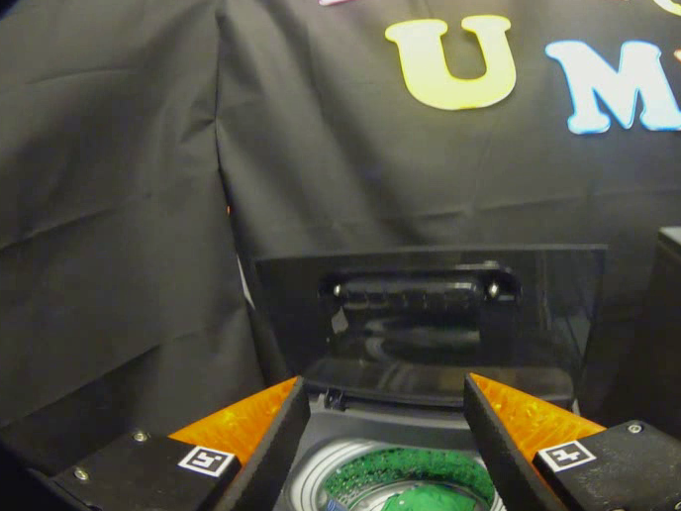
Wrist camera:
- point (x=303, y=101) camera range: 70.0 cm.
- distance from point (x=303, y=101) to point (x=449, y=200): 44.6 cm.
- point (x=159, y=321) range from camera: 63.6 cm.
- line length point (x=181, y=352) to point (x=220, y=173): 49.0 cm.
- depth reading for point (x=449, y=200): 69.6 cm.
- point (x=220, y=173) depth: 73.2 cm.
